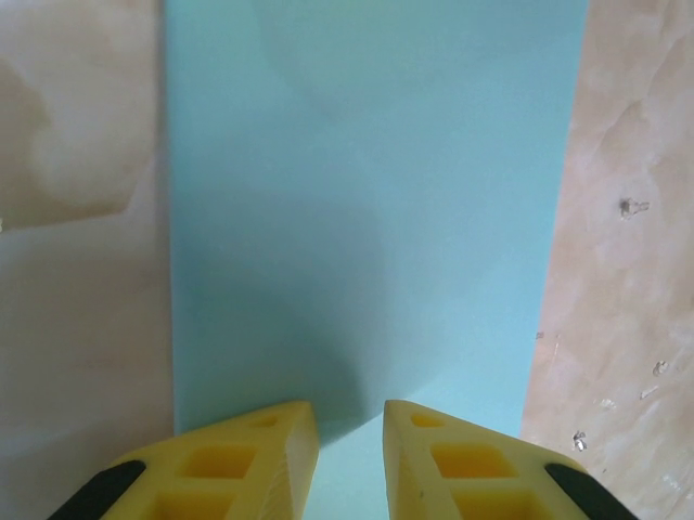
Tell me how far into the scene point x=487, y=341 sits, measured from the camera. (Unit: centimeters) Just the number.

11.2

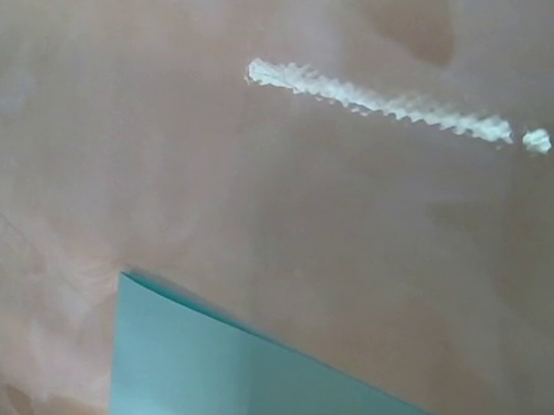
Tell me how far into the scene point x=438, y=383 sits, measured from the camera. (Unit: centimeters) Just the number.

7.3

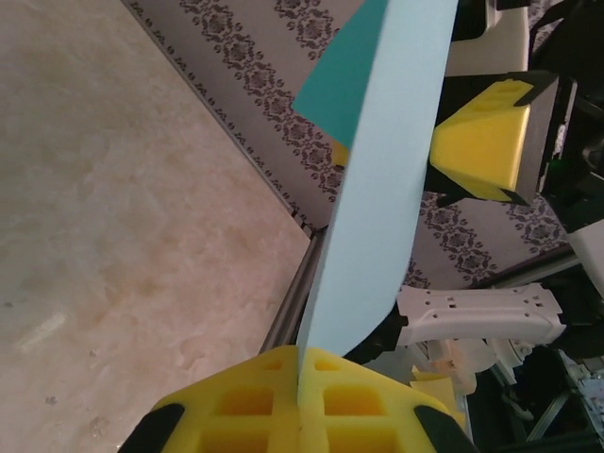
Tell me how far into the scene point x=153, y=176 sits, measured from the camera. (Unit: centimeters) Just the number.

46.4

